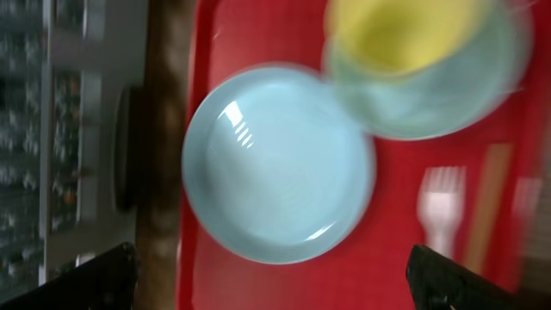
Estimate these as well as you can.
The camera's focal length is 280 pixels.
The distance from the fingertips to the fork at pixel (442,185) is twenty centimetres.
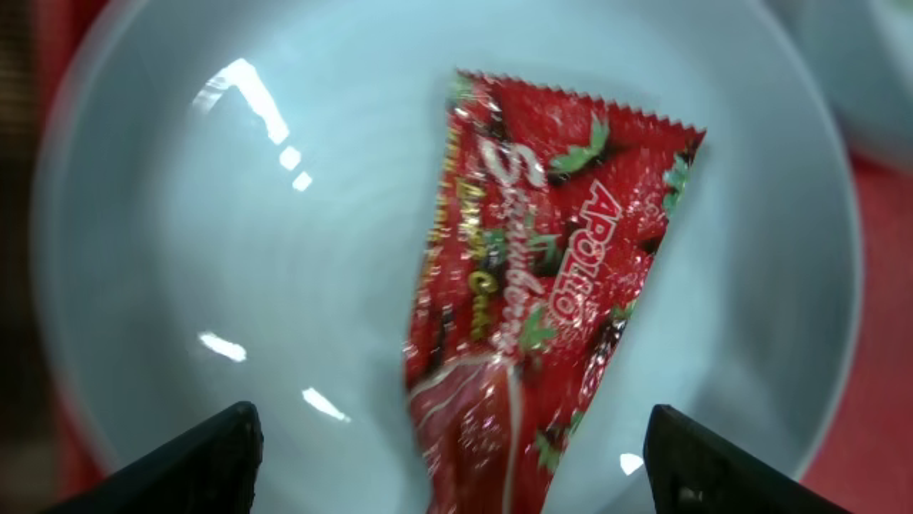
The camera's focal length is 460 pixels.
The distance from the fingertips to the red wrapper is six centimetres.
